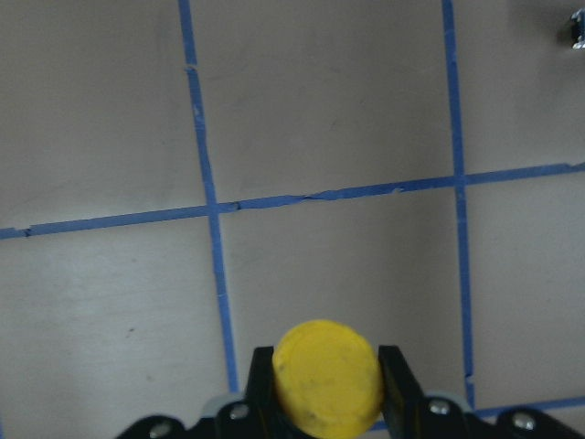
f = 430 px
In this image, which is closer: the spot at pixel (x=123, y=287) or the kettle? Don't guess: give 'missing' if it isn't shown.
missing
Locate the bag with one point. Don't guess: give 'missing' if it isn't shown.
missing
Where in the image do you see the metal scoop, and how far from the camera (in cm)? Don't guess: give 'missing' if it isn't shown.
missing
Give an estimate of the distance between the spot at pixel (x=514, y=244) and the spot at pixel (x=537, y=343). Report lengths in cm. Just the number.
10.6
